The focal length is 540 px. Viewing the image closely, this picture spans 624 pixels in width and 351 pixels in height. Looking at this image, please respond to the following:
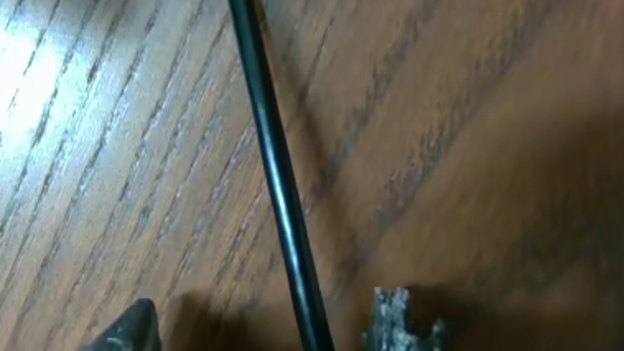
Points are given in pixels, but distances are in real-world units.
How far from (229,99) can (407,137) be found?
0.035 m

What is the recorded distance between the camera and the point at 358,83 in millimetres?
103

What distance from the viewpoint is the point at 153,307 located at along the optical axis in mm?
94

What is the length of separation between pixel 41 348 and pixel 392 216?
7.2 cm

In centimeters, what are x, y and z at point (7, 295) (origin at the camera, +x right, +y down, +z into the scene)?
(-5.9, 2.3, 9.8)

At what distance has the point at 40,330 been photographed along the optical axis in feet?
0.325

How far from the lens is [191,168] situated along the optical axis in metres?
0.100

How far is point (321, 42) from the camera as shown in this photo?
10.2cm

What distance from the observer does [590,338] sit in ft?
0.359

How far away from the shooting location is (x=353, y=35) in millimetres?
102

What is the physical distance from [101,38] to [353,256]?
0.064 metres

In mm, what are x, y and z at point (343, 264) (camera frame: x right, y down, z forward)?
(6, 17, 104)

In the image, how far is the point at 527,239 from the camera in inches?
4.22

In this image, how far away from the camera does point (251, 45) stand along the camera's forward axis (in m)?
0.098

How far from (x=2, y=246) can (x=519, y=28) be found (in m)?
0.107

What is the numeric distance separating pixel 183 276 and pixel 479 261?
57 mm

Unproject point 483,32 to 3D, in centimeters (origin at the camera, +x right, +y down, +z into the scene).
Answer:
(3.2, -2.7, 10.4)

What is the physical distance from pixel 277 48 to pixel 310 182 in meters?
0.026
